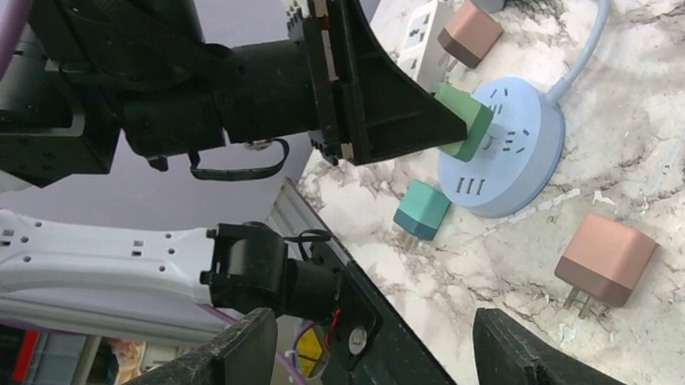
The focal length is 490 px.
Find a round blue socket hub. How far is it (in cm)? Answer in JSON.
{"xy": [492, 184], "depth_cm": 36.9}
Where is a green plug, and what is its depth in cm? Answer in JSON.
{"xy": [452, 97], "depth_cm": 34.3}
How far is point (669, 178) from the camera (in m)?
0.290
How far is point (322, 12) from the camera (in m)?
0.268
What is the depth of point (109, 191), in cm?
67.9
